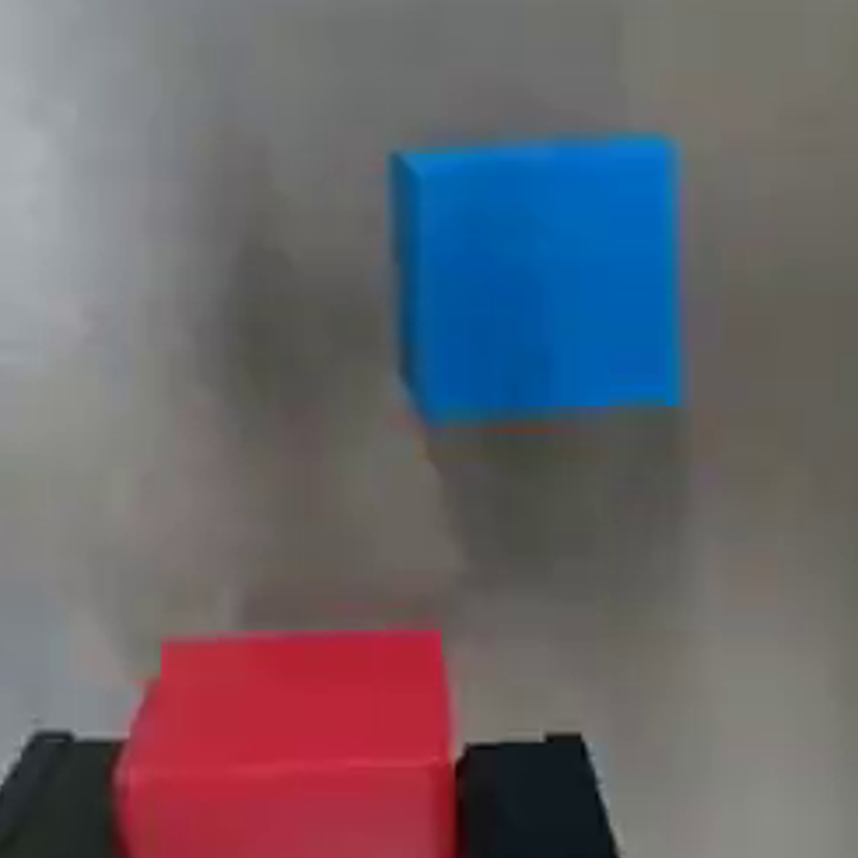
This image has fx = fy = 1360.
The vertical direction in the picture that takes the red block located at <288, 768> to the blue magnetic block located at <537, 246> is up.
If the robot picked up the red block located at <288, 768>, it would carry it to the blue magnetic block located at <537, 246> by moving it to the right in the frame.
